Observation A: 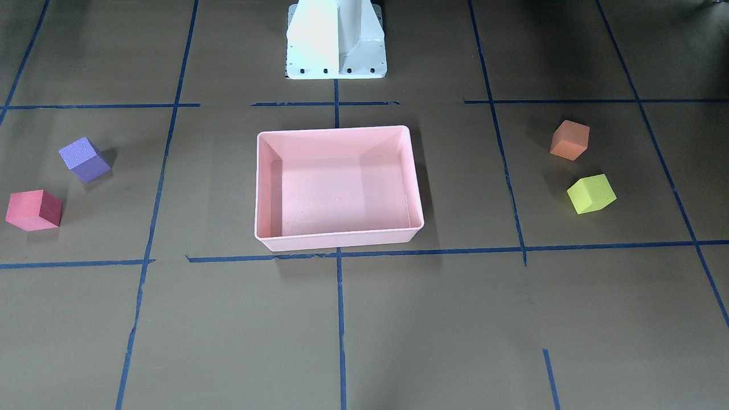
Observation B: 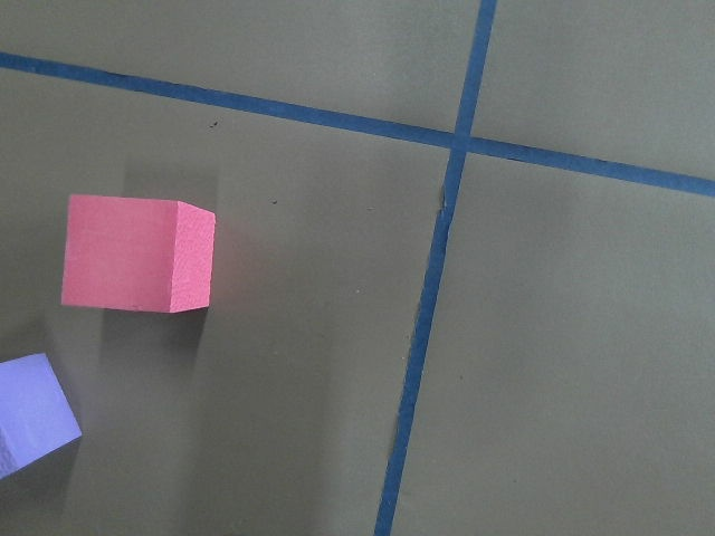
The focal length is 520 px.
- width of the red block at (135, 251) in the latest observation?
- 8.2 centimeters.
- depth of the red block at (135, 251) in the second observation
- 27.7 centimeters.
